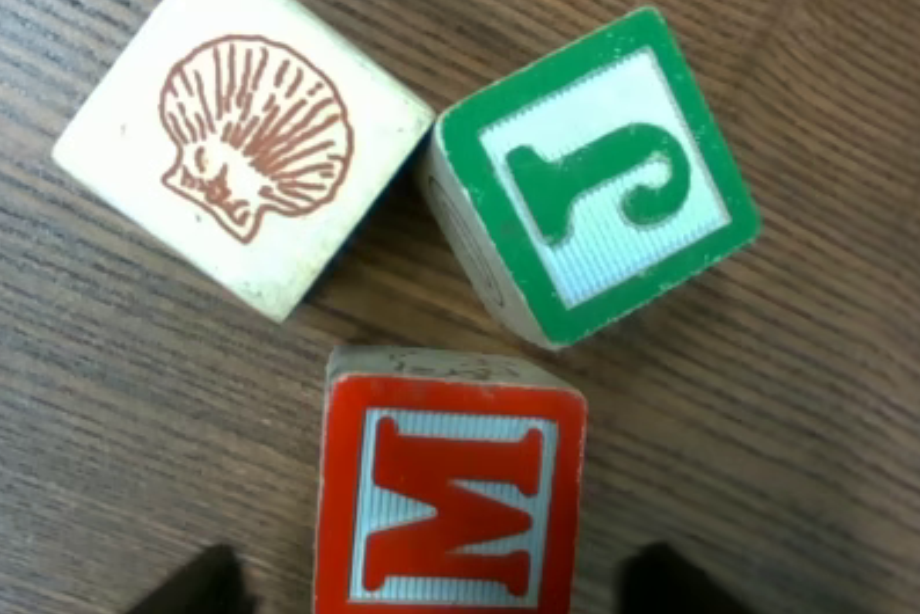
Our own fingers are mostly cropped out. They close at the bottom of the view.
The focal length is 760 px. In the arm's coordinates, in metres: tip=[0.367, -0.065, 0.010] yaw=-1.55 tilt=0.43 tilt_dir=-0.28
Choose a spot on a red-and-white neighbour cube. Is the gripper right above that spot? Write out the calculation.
Red-and-white neighbour cube: at (453, 441)
Spot straight below the gripper: (440, 584)
Error right in the picture ~ 0.000 m
Error up in the picture ~ 0.020 m
Picture right, in the arm's axes = (cos(yaw), sin(yaw)) = (cos(-1.55), sin(-1.55)) = (0.021, -1.000)
Picture up, in the arm's axes = (-sin(yaw), cos(yaw)) = (1.000, 0.021)
Move = error right * picture right + error up * picture up = 0.000 * (0.021, -1.000) + 0.020 * (1.000, 0.021) = (0.020, 0.000) m
Target = tip + move = (0.367, -0.065) + (0.020, 0.000) = (0.387, -0.065) m
Distance to move = sqrt(0.020**2 + 0.000**2) = 0.02000 m
Lined up (within 0.02 m)? 0.02000 >= 0.02, so no
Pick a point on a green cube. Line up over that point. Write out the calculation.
Green cube: at (587, 193)
Spot straight below the gripper: (440, 584)
Error right in the picture ~ 0.015 m
Error up in the picture ~ 0.049 m
Picture right, in the arm's axes = (cos(yaw), sin(yaw)) = (cos(-1.55), sin(-1.55)) = (0.021, -1.000)
Picture up, in the arm's axes = (-sin(yaw), cos(yaw)) = (1.000, 0.021)
Move = error right * picture right + error up * picture up = 0.015 * (0.021, -1.000) + 0.049 * (1.000, 0.021) = (0.049, -0.014) m
Target = tip + move = (0.367, -0.065) + (0.049, -0.014) = (0.416, -0.079) m
Distance to move = sqrt(0.049**2 + (-0.014)**2) = 0.051 m
Lined up before the move (within 0.02 m)? 0.051 >= 0.02, so no
